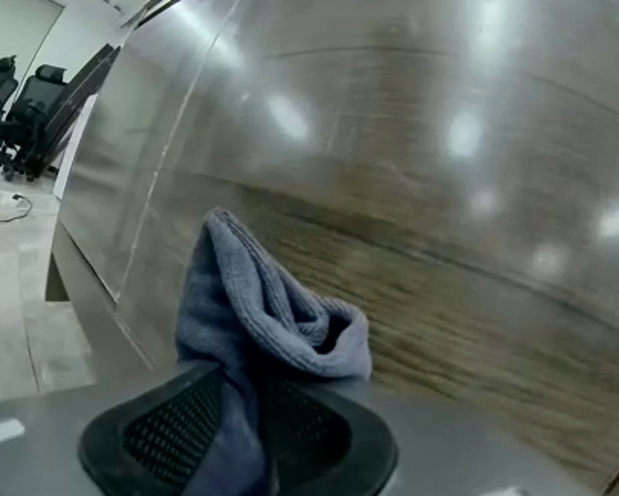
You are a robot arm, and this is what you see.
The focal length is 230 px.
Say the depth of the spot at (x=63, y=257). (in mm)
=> 252 millimeters
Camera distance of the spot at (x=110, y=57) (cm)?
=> 135.6 centimeters
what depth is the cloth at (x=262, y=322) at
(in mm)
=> 88 millimeters
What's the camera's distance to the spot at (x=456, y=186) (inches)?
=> 3.6 inches
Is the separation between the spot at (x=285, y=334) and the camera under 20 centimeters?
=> yes
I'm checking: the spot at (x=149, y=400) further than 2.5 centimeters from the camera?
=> yes
